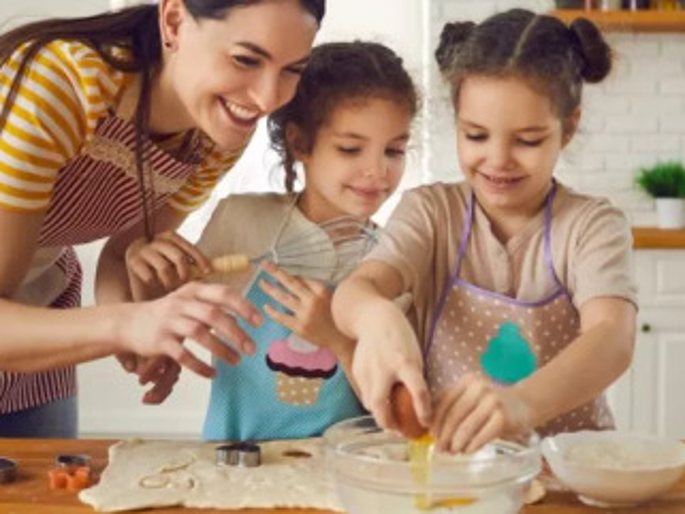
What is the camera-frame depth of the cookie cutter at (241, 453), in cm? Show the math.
Edges: (215, 454), (261, 454)
Physical span parallel to the image plane ≈ 5.5 cm
Span in the image = 261 - 215 = 46 px
Focal length ≈ 1100 px
Depth = focal length · physical span / span in the image = 1100 · 5.5 / 46 = 131.5 cm
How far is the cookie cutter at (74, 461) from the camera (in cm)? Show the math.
Edges: (55, 460), (90, 461)
Physical span parallel to the image plane ≈ 4.2 cm
Span in the image = √((90 - 55)² + (461 - 460)²) = 35 px
Depth = focal length · physical span / span in the image = 1100 · 4.2 / 35 = 132.0 cm
